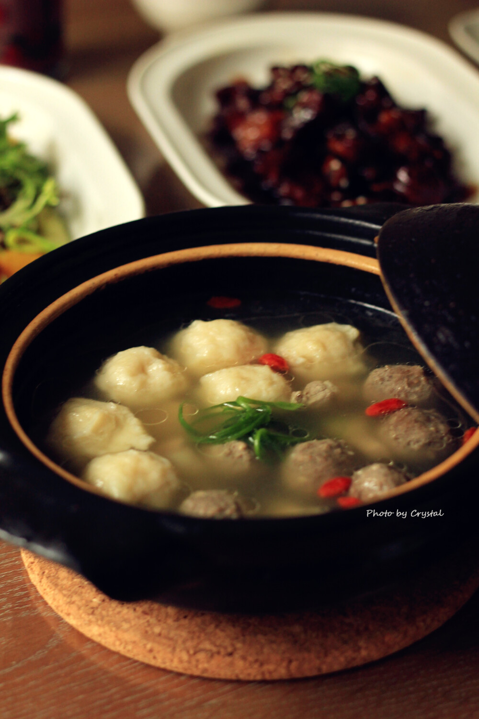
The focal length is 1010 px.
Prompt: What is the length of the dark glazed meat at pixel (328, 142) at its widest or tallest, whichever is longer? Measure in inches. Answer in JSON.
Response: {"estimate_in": 7.2}

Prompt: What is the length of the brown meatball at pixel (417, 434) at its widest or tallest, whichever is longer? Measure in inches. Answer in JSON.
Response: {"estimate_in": 1.2}

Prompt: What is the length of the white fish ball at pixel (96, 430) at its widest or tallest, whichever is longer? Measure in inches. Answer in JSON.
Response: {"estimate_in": 1.5}

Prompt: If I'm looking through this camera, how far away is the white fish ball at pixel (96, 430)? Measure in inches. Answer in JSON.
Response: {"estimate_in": 16.2}

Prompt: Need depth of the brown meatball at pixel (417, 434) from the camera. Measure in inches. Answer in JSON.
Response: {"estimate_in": 16.3}

